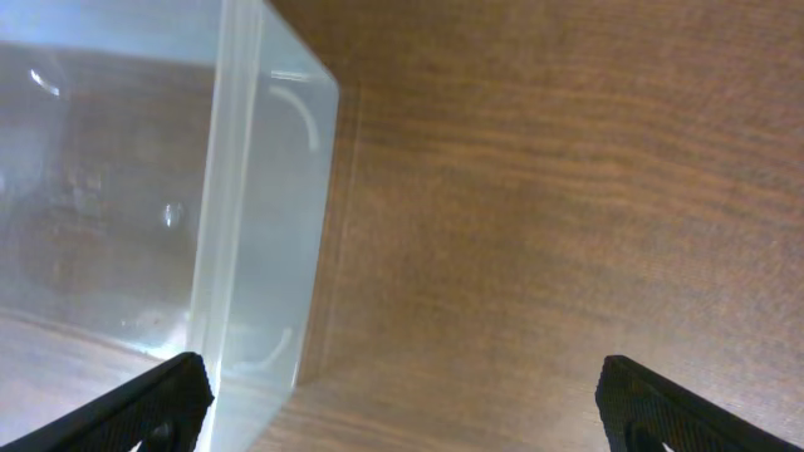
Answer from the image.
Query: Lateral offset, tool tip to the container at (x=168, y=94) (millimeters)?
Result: Left by 125 mm.
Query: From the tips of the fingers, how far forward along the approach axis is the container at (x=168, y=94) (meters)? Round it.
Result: Approximately 0.15 m.
